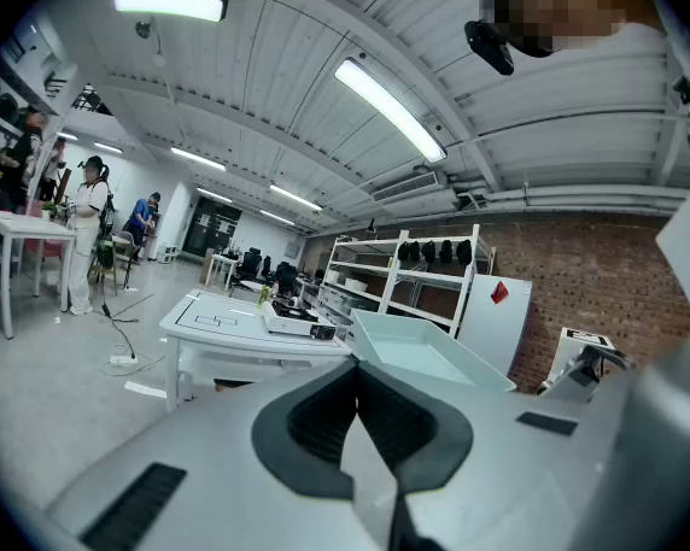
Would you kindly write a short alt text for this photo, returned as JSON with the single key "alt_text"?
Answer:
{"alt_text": "Wide-angle view past a gripper's dark fingers into a bright workshop with white tables, shelving, a pale tray and people standing on the left."}
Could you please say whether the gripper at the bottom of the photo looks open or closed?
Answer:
It looks closed.
Which one's nearer, the surface at (229, 257) or the surface at (457, 199)? Answer in a sentence.
Answer:
The closer one is the surface at (457, 199).
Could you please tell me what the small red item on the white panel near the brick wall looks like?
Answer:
It looks like a red, diamond-shaped decoration.
Need the farther of the surface at (351, 200) and the stove located at (294, 320) from the camera. Tell me briefly.
Answer:
the surface at (351, 200)
What is the direct line distance between the stove located at (294, 320) and the surface at (381, 174)? Tell me briefly.
Answer:
~2.43 meters
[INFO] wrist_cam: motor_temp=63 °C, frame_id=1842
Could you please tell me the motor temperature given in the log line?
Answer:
63 °C
